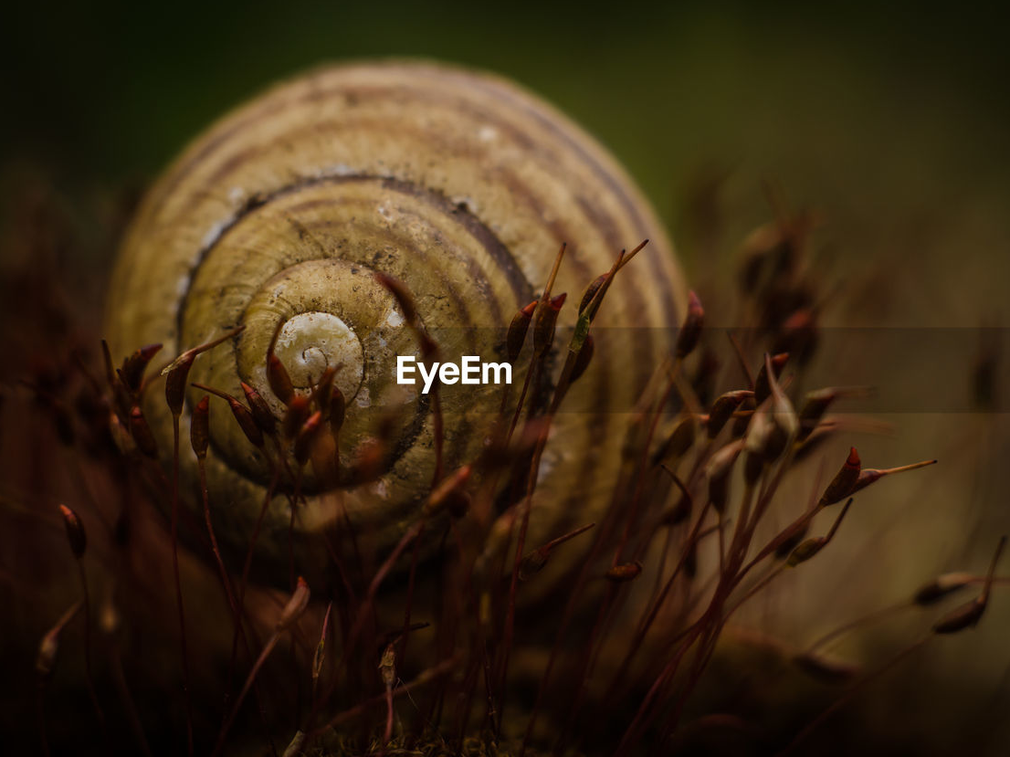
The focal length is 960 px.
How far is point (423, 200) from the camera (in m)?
0.03
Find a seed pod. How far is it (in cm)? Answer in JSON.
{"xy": [885, 473], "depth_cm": 3.1}
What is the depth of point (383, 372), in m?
0.03
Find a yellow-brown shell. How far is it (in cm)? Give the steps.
Pixel: (415, 226)
Edge pixels: (115, 278), (681, 278)
Size in the image = 681 - 115 = 566 px
Real size ~ 2.1 cm
Distance = focal length * real size / size in the image = 960 * 2.1 / 566 = 3.6 cm
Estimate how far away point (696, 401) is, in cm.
3.6
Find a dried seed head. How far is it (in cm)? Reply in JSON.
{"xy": [973, 605], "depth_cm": 3.4}
